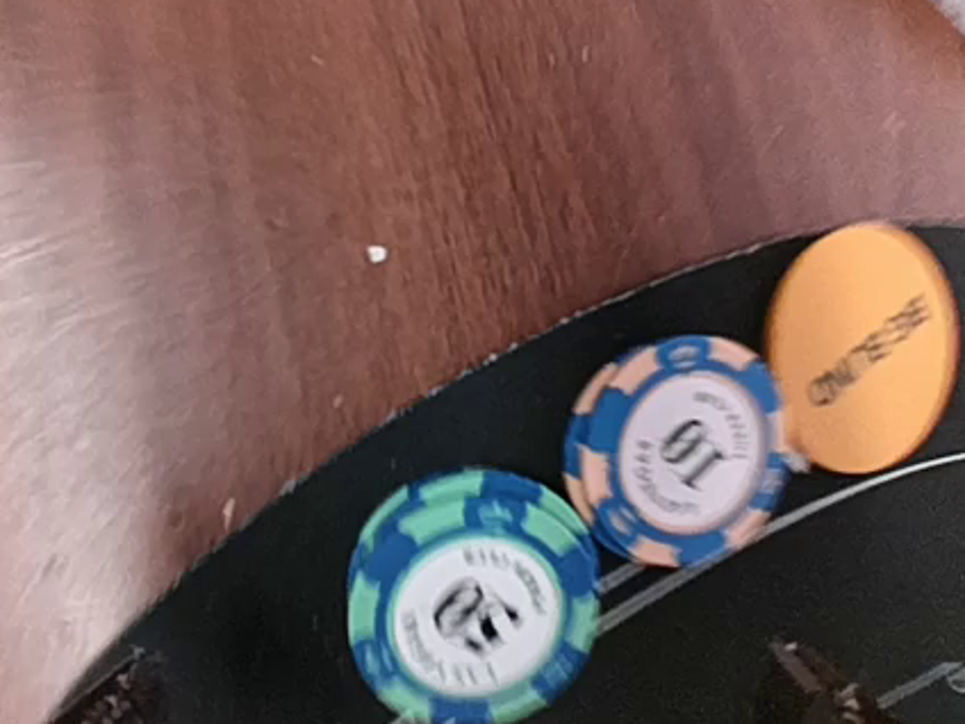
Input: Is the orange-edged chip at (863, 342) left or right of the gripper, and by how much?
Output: 8 cm right
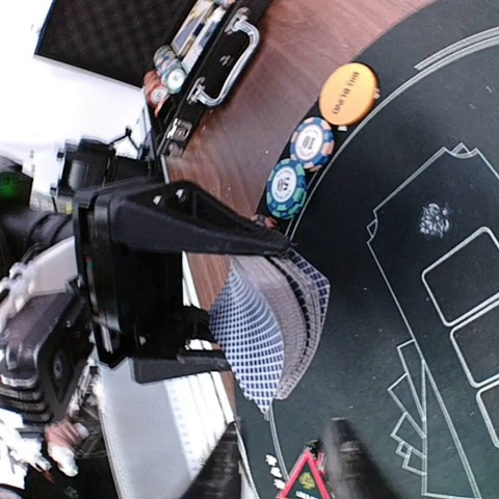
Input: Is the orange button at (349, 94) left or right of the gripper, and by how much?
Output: 5 cm right
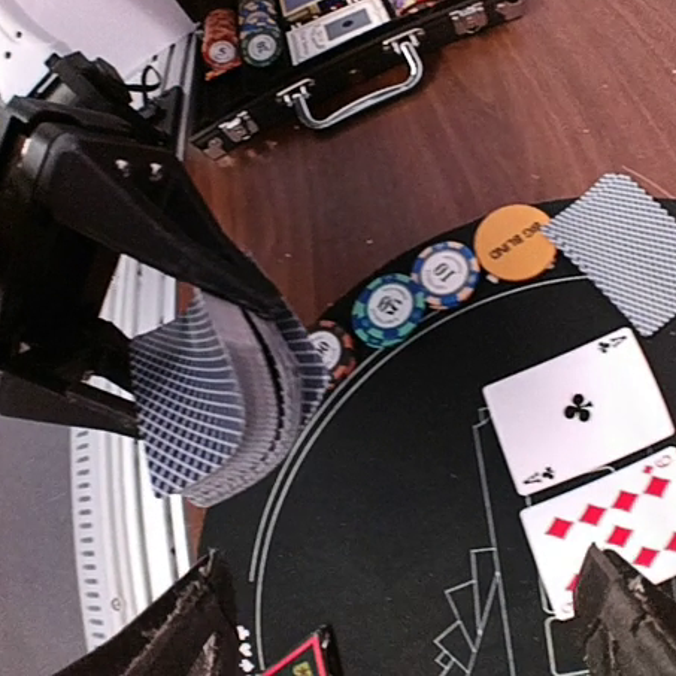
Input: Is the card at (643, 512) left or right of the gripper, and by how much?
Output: 12 cm right
